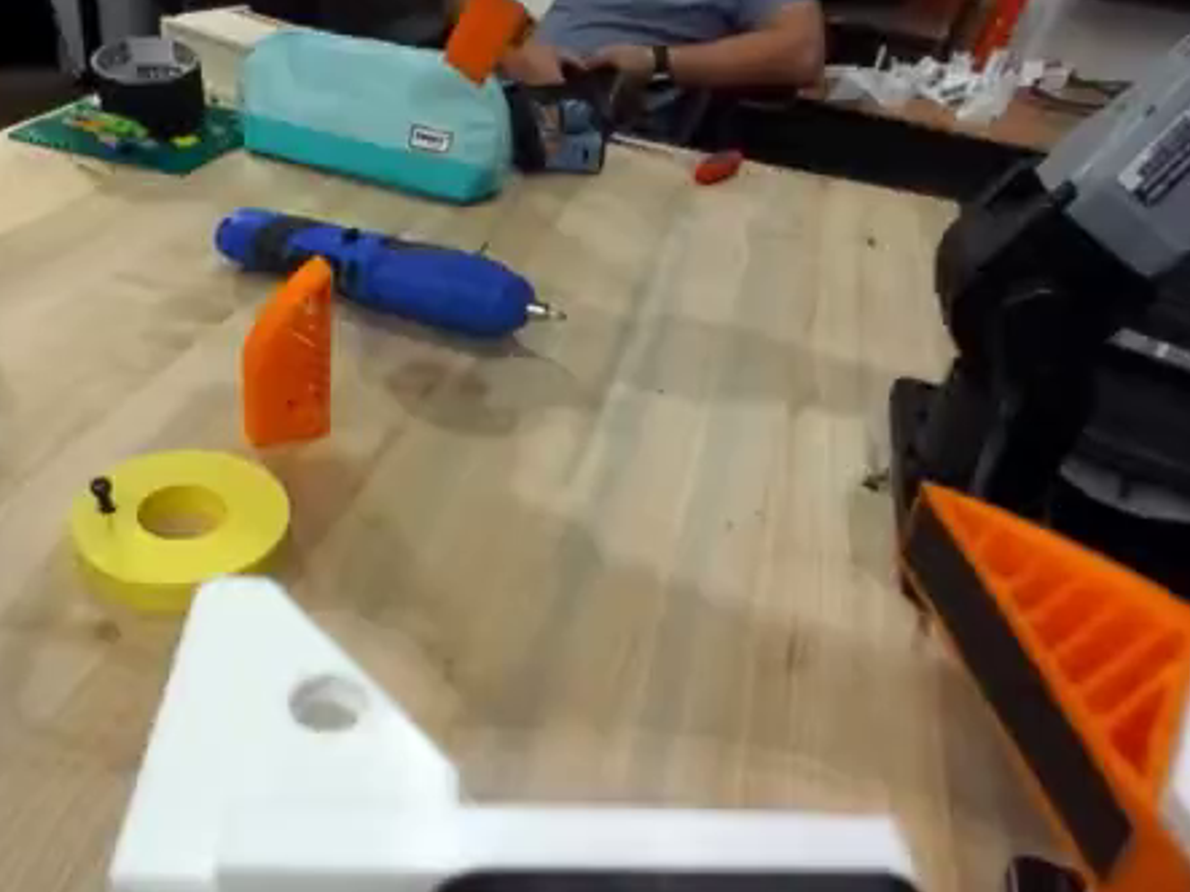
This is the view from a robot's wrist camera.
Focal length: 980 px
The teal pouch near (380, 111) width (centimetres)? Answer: Around 10.3 cm across.
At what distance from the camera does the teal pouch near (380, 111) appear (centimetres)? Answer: Approximately 76.1 cm.
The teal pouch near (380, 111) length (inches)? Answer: I'd put the teal pouch near (380, 111) at 9.0 in.
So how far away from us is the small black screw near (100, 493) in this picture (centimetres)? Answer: Around 40.0 cm.
